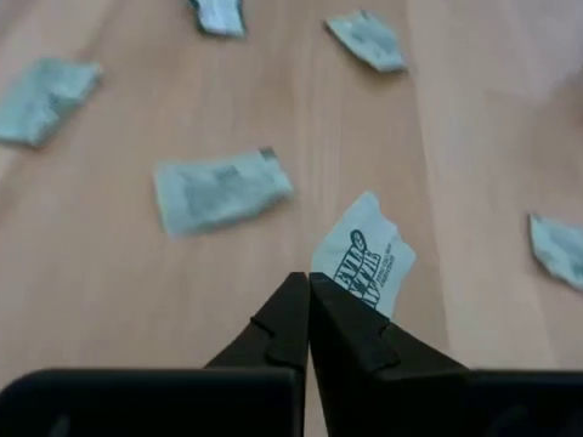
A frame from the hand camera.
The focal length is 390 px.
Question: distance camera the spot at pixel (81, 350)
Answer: 13.3 cm

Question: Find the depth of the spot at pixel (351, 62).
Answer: 24.7 cm

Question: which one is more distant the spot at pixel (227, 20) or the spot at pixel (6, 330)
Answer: the spot at pixel (227, 20)

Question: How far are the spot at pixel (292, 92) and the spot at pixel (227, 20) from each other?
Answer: 6.6 cm

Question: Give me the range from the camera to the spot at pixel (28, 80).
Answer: 18.7 cm

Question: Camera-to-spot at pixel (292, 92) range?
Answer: 22.2 cm

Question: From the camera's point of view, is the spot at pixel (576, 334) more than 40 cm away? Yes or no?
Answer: no

